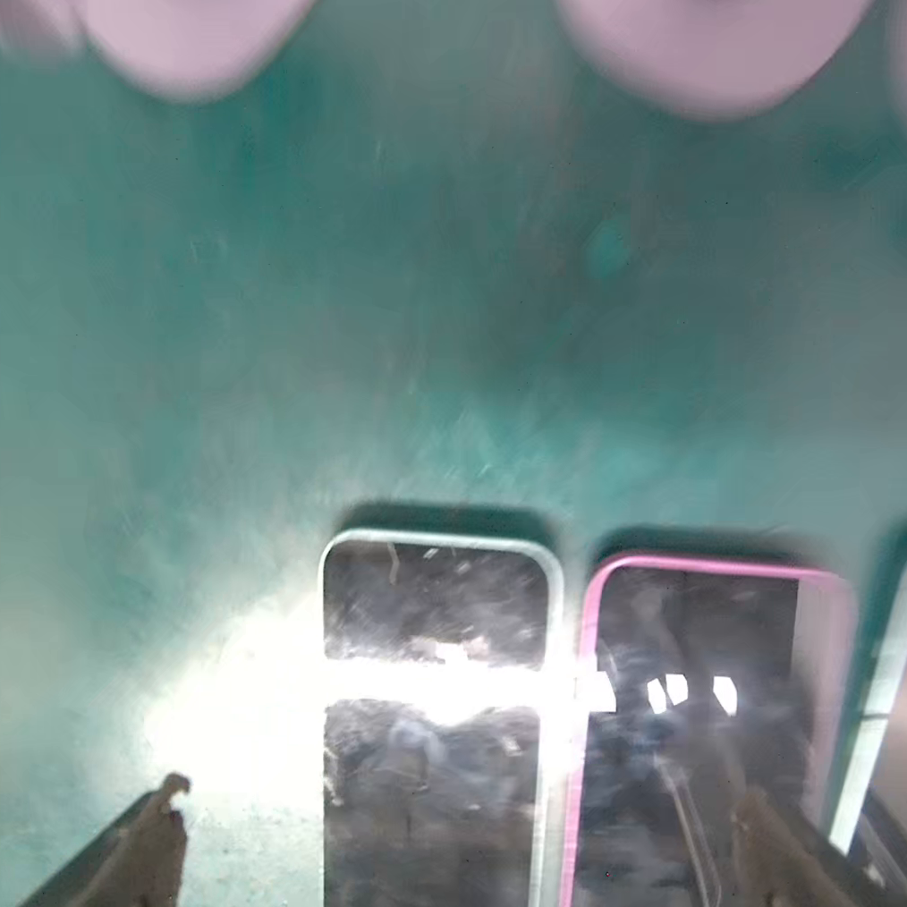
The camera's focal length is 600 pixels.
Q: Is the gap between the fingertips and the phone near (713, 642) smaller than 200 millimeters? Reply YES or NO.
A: YES.
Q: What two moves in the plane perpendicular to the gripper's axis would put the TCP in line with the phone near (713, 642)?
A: 75 millimeters right; 31 millimeters down.
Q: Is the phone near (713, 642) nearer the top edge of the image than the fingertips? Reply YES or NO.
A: YES.
